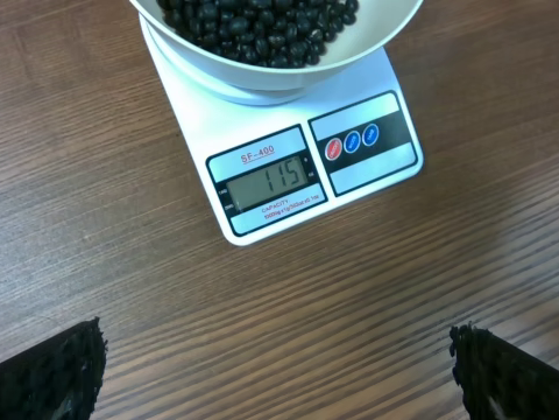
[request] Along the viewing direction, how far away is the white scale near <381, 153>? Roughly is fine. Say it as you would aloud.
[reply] twenty-six centimetres
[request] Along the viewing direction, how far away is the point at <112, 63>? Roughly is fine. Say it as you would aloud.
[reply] twenty-six centimetres
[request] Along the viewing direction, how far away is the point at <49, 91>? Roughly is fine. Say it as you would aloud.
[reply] twenty-five centimetres
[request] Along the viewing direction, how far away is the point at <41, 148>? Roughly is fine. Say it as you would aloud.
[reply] twenty-five centimetres
